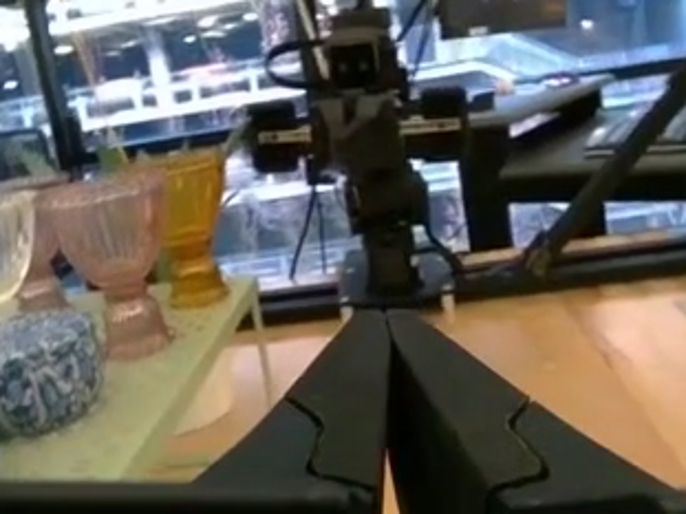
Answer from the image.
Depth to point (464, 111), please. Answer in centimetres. Approx. 60.0 cm
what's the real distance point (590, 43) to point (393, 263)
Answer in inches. Approx. 109.1 in
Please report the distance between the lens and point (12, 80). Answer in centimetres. Approx. 328.6 cm
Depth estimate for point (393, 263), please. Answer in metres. Approx. 0.763 m
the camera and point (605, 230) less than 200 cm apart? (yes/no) Yes
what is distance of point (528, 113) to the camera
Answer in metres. Approx. 1.187 m
